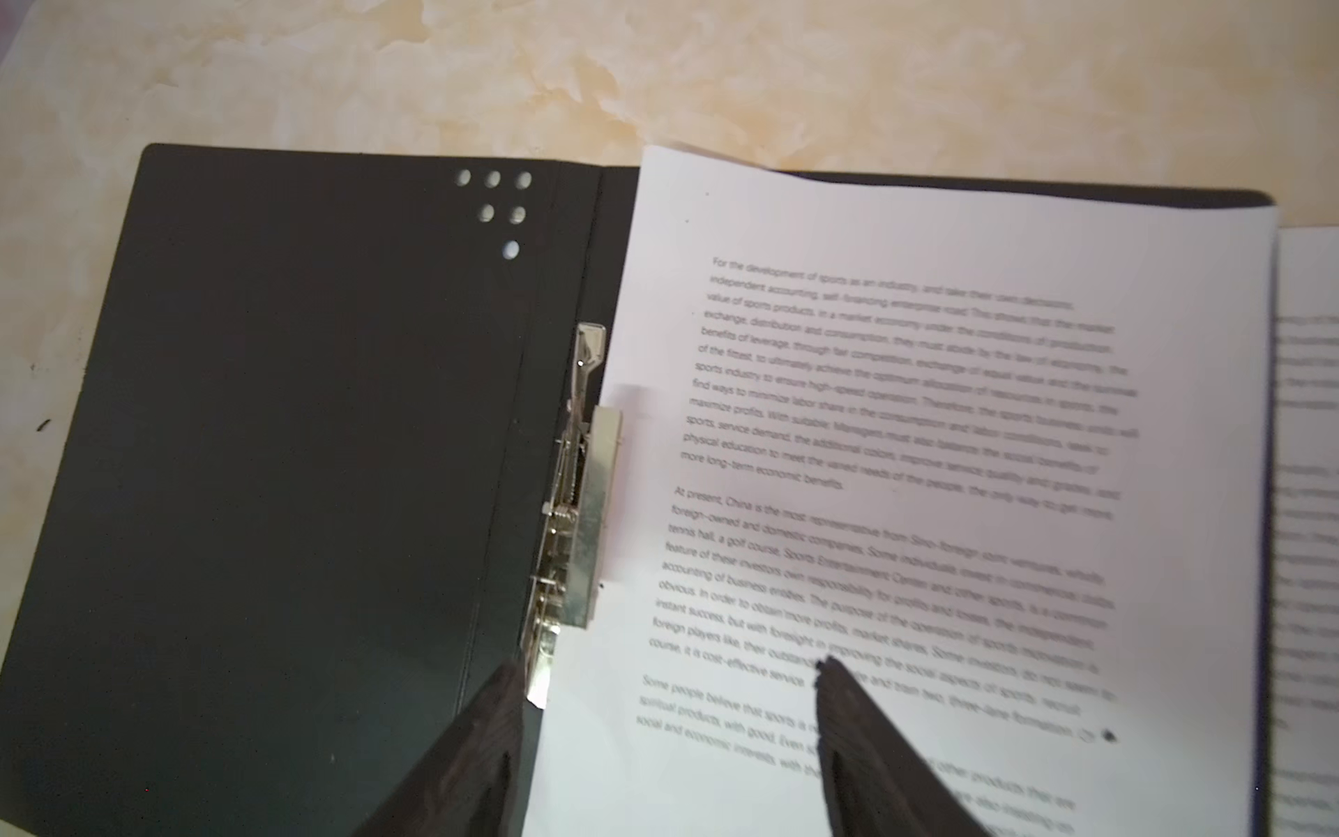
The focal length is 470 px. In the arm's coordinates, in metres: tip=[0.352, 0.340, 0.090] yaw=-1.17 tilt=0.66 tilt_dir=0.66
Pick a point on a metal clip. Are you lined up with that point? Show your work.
Metal clip: pixel (574, 550)
Going straight down, the gripper lands at: (700, 607)
Offset right in the picture ≈ -0.041 m
Offset up in the picture ≈ 0.019 m
Picture right, in the arm's axes = (cos(yaw), sin(yaw)) = (cos(-1.17), sin(-1.17)) = (0.390, -0.921)
Picture up, in the arm's axes = (-sin(yaw), cos(yaw)) = (0.921, 0.390)
Move = offset right × picture right + offset up × picture up = -0.041 × (0.390, -0.921) + 0.019 × (0.921, 0.390) = (0.002, 0.045) m
Target = tip + move = (0.352, 0.340) + (0.002, 0.045) = (0.354, 0.385) m
Length of the move = √(0.002² + 0.045²) = 0.045 m
Lined up (within 0.02 m)? 0.045 ≥ 0.02, so no
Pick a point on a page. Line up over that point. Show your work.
Page: pixel (941, 399)
Going straight down, the gripper lands at: (700, 607)
Offset right in the picture ≈ 0.085 m
Offset up in the picture ≈ 0.068 m
Picture right, in the arm's axes = (cos(yaw), sin(yaw)) = (cos(-1.17), sin(-1.17)) = (0.390, -0.921)
Picture up, in the arm's axes = (-sin(yaw), cos(yaw)) = (0.921, 0.390)
Move = offset right × picture right + offset up × picture up = 0.085 × (0.390, -0.921) + 0.068 × (0.921, 0.390) = (0.096, -0.052) m
Target = tip + move = (0.352, 0.340) + (0.096, -0.052) = (0.448, 0.288) m
Length of the move = √(0.096² + (-0.052)²) = 0.109 m
Lined up to begin with (within 0.02 m)? 0.109 ≥ 0.02, so no
